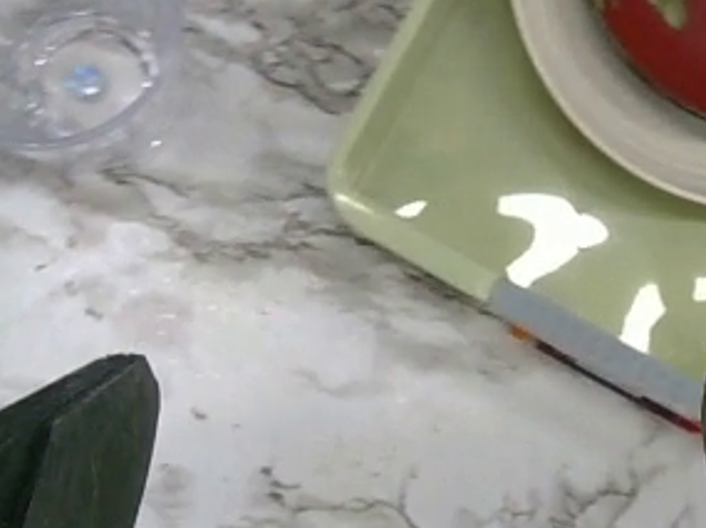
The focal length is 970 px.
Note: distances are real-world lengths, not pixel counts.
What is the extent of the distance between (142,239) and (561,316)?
167mm

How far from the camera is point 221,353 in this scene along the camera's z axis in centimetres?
38.0

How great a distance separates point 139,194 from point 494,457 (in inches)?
6.75

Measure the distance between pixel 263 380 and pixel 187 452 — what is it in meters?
0.039

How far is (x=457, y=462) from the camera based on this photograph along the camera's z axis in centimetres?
38.2

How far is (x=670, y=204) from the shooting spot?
0.395 m

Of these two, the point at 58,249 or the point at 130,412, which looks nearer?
the point at 130,412

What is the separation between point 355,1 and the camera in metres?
0.396

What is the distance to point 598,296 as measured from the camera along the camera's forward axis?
39.1 cm

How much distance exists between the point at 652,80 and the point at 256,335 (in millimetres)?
183

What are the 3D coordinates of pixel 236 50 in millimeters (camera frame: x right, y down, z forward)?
(-45, -84, 391)

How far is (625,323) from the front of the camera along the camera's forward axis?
15.38 inches

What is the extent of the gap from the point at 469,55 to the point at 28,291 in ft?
0.636

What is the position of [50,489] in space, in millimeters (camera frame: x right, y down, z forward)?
(-34, 26, 115)

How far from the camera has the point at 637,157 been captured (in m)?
0.372

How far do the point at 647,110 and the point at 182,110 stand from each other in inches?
7.31

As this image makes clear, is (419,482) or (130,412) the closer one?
(130,412)

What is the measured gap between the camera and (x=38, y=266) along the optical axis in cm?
37.9

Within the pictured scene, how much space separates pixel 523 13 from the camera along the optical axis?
0.363 metres

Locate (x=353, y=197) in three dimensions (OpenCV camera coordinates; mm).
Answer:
(1, -21, 304)
